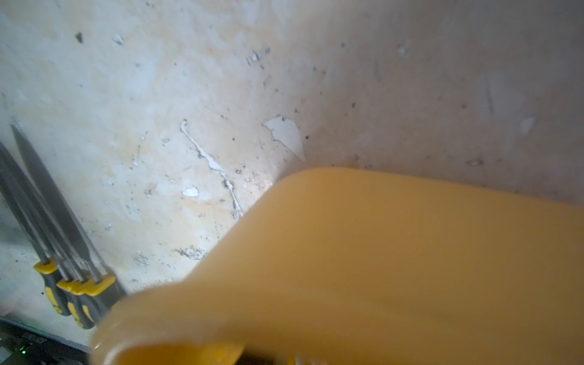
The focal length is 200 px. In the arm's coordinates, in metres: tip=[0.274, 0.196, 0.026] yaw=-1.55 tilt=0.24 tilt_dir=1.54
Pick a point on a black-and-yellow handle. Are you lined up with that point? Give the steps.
Black-and-yellow handle: at (57, 293)
Where the gripper would land: (310, 263)
Error right in the picture ~ -0.223 m
Error up in the picture ~ -0.077 m
Picture right, in the arm's axes = (cos(yaw), sin(yaw)) = (cos(-1.55), sin(-1.55)) = (0.021, -1.000)
Picture up, in the arm's axes = (-sin(yaw), cos(yaw)) = (1.000, 0.021)
Move = error right * picture right + error up * picture up = -0.223 * (0.021, -1.000) + (-0.077) * (1.000, 0.021) = (-0.082, 0.221) m
New position = tip + move = (0.274, 0.196) + (-0.082, 0.221) = (0.192, 0.417) m
Length of the move = sqrt((-0.082)**2 + 0.221**2) = 0.236 m
Lined up (within 0.02 m)? 0.236 >= 0.02, so no
